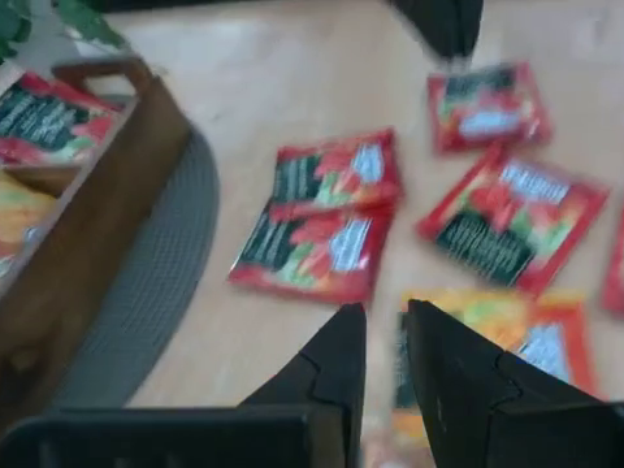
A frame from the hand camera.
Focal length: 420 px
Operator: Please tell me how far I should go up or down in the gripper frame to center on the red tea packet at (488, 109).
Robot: Up 4.2 centimeters.
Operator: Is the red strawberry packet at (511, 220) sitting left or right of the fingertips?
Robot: Right.
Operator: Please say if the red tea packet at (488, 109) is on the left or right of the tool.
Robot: Right.
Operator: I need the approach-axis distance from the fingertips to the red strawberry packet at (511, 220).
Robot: 9.7 centimeters.
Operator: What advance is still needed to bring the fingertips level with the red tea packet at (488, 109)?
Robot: 16.6 centimeters.
